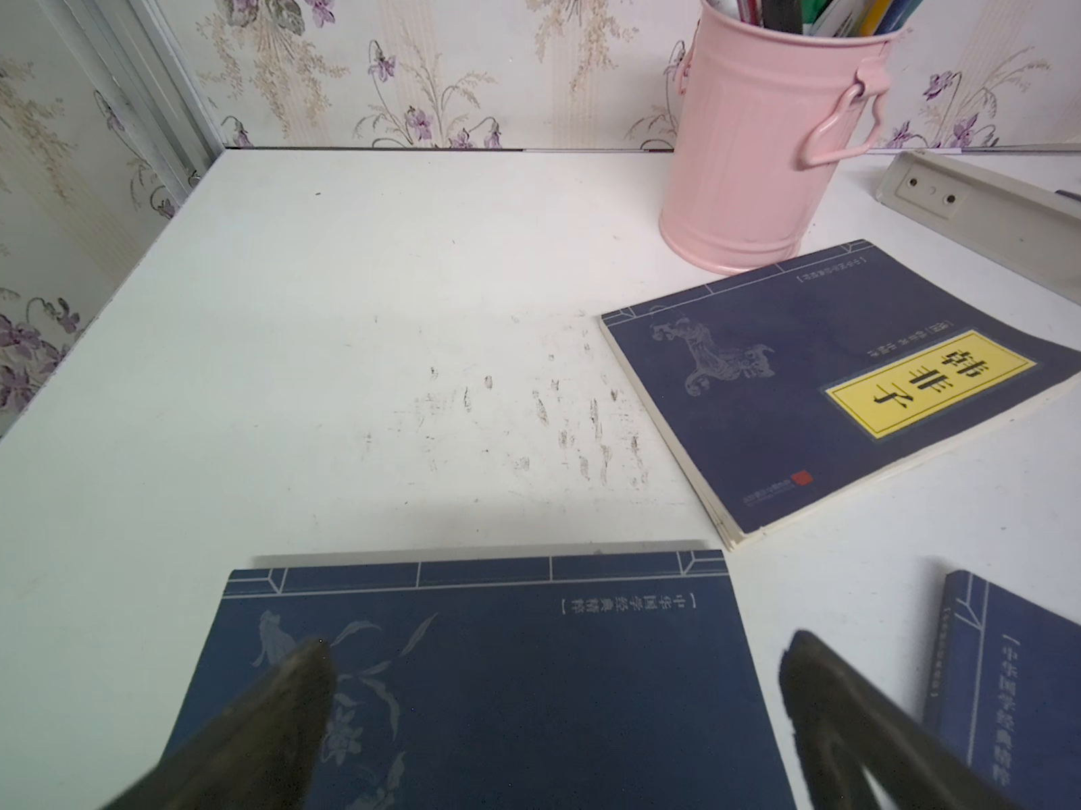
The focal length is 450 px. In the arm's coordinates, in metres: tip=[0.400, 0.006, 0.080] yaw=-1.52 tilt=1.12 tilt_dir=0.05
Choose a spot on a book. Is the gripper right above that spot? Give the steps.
Book: at (515, 700)
Spot straight below the gripper: (564, 697)
Offset right in the image ≈ -0.016 m
Offset up in the image ≈ -0.001 m
Image right, in the arm's axes = (cos(yaw), sin(yaw)) = (cos(-1.52), sin(-1.52)) = (0.051, -0.999)
Image up, in the arm's axes = (-sin(yaw), cos(yaw)) = (0.999, 0.051)
Move = offset right × image right + offset up × image up = -0.016 × (0.051, -0.999) + (-0.001) × (0.999, 0.051) = (-0.002, 0.016) m
Goal = tip + move = (0.400, 0.006) + (-0.002, 0.016) = (0.398, 0.022) m
Length of the move = √((-0.002)² + 0.016²) = 0.016 m
Lined up (within 0.02 m)? 0.016 < 0.02, so yes
